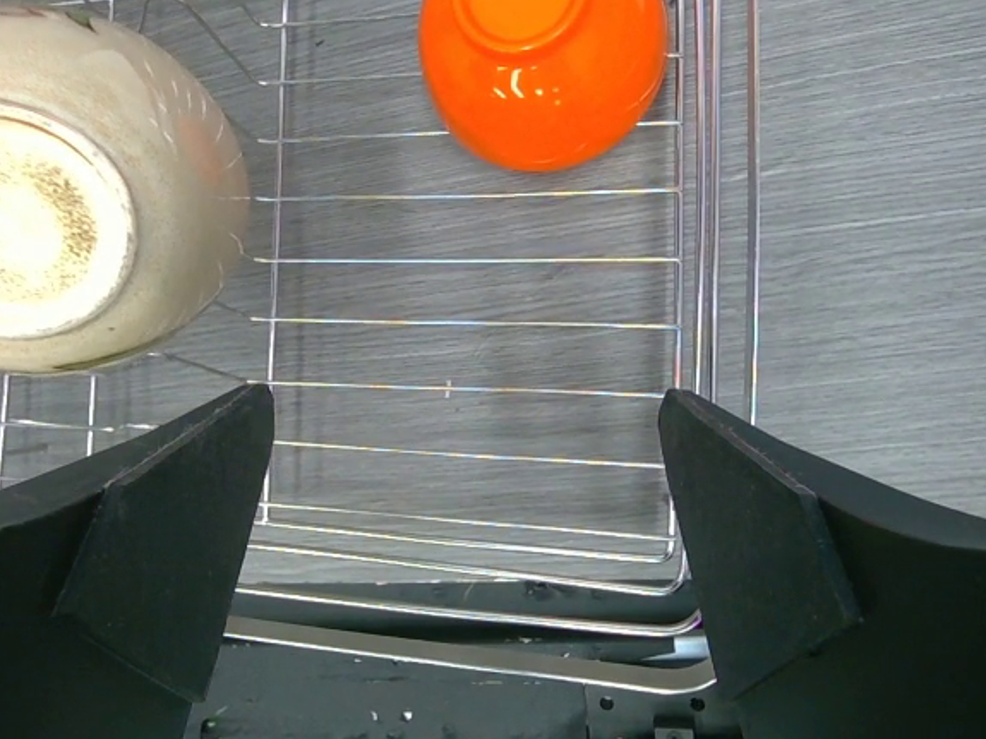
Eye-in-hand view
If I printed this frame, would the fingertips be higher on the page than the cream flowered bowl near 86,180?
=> No.
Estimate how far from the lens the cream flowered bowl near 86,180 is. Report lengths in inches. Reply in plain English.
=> It's roughly 6.6 inches from the lens.
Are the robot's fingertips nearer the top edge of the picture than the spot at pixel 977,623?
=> Yes.
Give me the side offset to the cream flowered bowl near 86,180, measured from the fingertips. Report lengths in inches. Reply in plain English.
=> 3.8 inches left, more or less.
